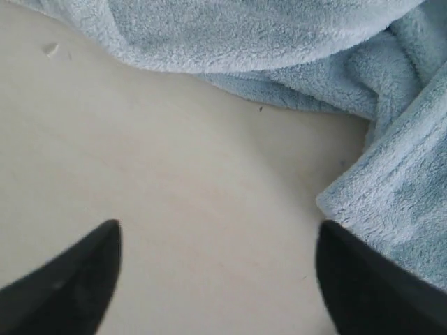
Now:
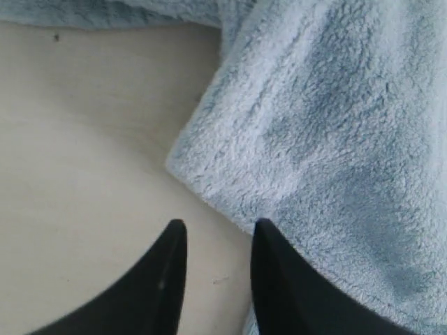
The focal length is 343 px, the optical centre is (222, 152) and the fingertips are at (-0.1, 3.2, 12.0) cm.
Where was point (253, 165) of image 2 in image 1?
[383, 211]
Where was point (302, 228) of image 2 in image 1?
[410, 270]
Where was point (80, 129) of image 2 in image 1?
[258, 166]
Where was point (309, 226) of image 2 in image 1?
[416, 270]
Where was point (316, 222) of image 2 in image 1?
[422, 268]
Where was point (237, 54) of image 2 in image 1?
[389, 137]
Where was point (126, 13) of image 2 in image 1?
[309, 102]
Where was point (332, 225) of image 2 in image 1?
[434, 274]
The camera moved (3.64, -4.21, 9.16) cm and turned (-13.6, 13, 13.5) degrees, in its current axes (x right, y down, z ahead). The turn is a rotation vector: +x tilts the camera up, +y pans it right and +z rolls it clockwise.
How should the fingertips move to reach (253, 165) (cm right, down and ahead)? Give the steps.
Match in image 1: (383, 211)
Lens distortion: small
With the camera's turn undone = (383, 211) rotated by (13.6, -13, -13.5) degrees = (295, 101)
Shift in y = 101 − 165 = -64 px
Pixels from centre = 101 − 152 = -51 px
Depth = (focal length × move down − pixels from centre × move ahead) / shift = (343 × (-4.21) − (-51) × 9.16) / (-64) = (-1444.03 − (-467.16)) / (-64) = -976.87 / (-64) = 15.3 cm
Right of the camera = (x − centre x) × depth / focal length = (253 − 222) × 15.3 / 343 = 1.4 cm
Down from the camera = (y − centre y) × depth / focal length = (165 − 152) × 15.3 / 343 = 0.6 cm
From the fingertips = (right, down, depth) − fingertips = (1.4, 0.6, 15.3) − (-0.1, 3.2, 12.0) = (1.5, -2.6, 3.3) cm
Is that point where the fingertips would close? no
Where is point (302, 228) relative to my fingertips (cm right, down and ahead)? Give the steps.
Match in image 1: (410, 270)
Lens distortion: small
With the camera's turn undone = (410, 270) rotated by (13.6, -13, -13.5) degrees = (324, 146)
Shift in y = 146 − 228 = -82 px
Pixels from centre = 146 − 152 = -6 px
Depth = (focal length × move down − pixels from centre × move ahead) / shift = (343 × (-4.21) − (-6) × 9.16) / (-82) = (-1444.03 − (-54.96)) / (-82) = -1389.07 / (-82) = 16.9 cm
Right of the camera = (x − centre x) × depth / focal length = (302 − 222) × 16.9 / 343 = 3.9 cm
Down from the camera = (y − centre y) × depth / focal length = (228 − 152) × 16.9 / 343 = 3.7 cm
From the fingertips = (right, down, depth) − fingertips = (3.9, 3.7, 16.9) − (-0.1, 3.2, 12.0) = (4.0, 0.5, 4.9) cm
Is that point where the fingertips would close? no
